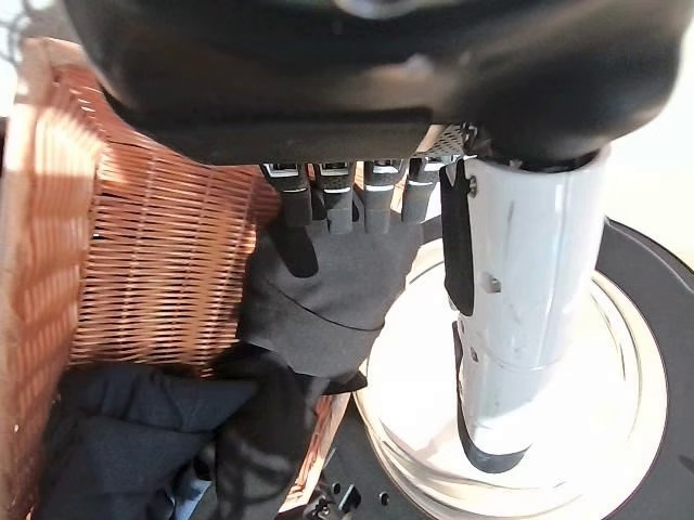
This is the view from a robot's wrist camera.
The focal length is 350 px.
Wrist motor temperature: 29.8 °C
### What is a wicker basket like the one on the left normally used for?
It is normally used for holding or carrying things such as laundry.

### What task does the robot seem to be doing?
Moving dark laundry

### What's the depth to the spot at pixel x=184, y=164? [inches] A rough figure will do.
The depth is 9 inches.

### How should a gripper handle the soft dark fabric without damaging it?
Pinch a fold of it firmly and lift it slowly so it doesn't snag on anything.

### How far back from the lens is the spot at pixel x=294, y=407? [inches] A rough figure will do.
It's about 11 inches away.

### What's the range from the camera to the black garment at x=325, y=293? [inches] A rough figure will do.
The black garment at x=325, y=293 sits about 9 inches away.

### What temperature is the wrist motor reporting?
The wrist motor is reporting 29.8 °C.

